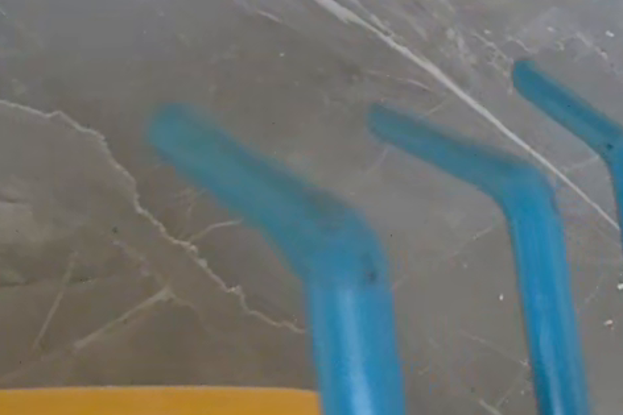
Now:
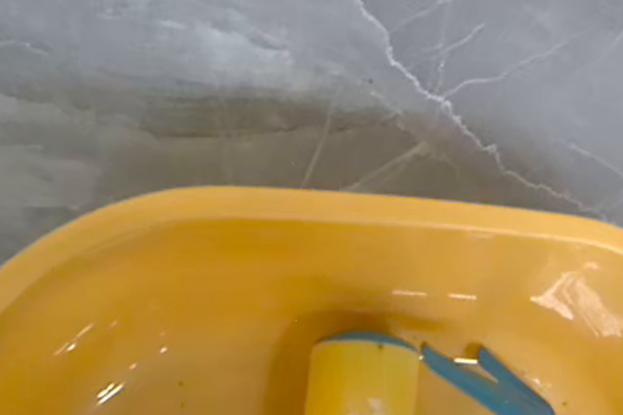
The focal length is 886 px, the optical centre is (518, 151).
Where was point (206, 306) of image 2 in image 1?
out of view
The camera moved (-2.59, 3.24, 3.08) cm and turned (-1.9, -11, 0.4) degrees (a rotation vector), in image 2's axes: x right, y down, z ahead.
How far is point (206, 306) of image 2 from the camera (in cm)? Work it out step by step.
In image 1: out of view, so can't triangulate
Depth by eye: about 19.4 cm
